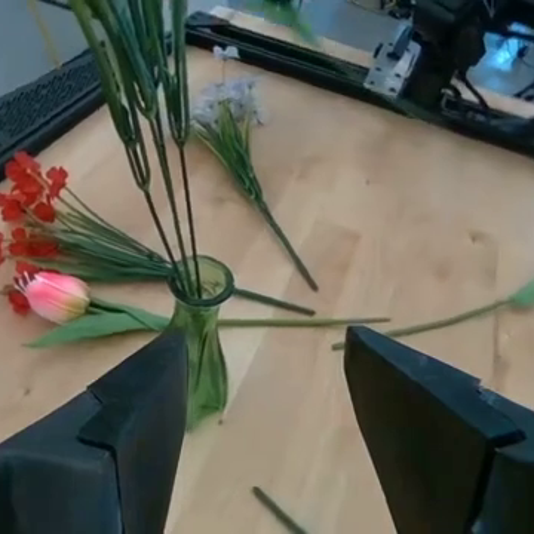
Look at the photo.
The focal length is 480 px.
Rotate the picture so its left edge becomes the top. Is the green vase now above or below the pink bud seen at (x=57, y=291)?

below

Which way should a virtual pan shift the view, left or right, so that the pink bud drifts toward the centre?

left

